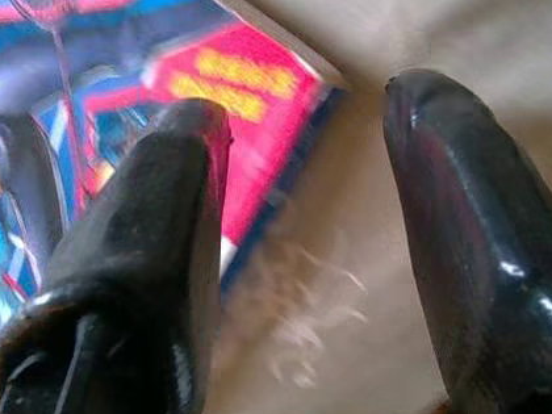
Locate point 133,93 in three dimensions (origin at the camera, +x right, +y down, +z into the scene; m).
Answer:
(-0.039, -0.031, 0.143)

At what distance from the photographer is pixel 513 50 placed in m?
0.101

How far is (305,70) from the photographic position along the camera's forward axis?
0.376 feet

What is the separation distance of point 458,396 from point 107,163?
0.394ft

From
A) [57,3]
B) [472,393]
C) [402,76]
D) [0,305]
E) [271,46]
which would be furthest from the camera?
[0,305]

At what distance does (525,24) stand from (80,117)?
4.85 inches

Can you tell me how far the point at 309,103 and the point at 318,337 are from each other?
2.70 inches

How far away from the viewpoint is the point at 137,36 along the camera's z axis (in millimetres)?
138

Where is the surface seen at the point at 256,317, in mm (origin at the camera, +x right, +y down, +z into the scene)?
(-6, 31, 151)

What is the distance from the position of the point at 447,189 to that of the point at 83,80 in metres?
0.123

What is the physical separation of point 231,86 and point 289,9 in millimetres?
23

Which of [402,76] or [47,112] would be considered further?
[47,112]

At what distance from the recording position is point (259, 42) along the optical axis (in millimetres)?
119

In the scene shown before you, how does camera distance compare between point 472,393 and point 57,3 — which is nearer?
point 472,393

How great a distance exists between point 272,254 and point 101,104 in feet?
0.217

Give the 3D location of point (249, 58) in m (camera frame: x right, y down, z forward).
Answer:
(-0.007, -0.035, 0.121)

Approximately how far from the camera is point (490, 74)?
104mm

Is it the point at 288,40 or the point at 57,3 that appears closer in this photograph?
the point at 288,40

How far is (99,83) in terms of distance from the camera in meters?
0.150

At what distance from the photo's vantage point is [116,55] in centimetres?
14.4

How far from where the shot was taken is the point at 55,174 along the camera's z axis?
0.557 ft

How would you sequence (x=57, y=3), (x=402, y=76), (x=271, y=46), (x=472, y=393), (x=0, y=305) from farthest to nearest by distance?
(x=0, y=305)
(x=57, y=3)
(x=271, y=46)
(x=402, y=76)
(x=472, y=393)

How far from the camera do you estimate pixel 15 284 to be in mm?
191
